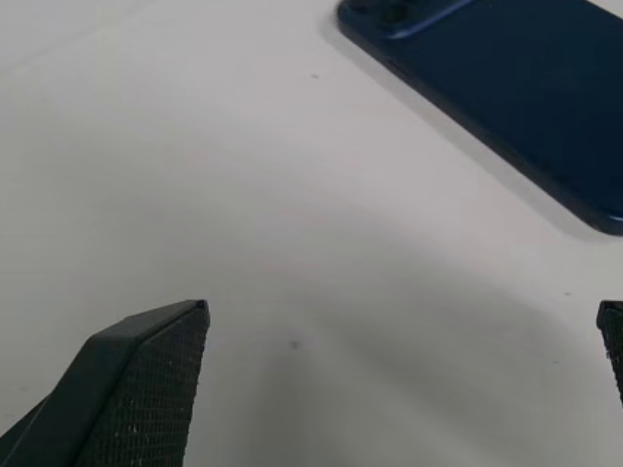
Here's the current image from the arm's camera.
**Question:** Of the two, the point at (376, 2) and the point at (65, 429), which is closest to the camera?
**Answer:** point at (65, 429)

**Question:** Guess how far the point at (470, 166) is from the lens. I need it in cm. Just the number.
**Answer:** 19.2

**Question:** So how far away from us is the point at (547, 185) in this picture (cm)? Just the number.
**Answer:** 17.3

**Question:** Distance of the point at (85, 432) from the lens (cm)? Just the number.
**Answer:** 6.1

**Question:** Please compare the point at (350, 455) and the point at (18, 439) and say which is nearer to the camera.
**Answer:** point at (18, 439)

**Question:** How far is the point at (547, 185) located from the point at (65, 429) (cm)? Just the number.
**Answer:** 15.3

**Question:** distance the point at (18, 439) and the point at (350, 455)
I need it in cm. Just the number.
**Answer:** 8.6

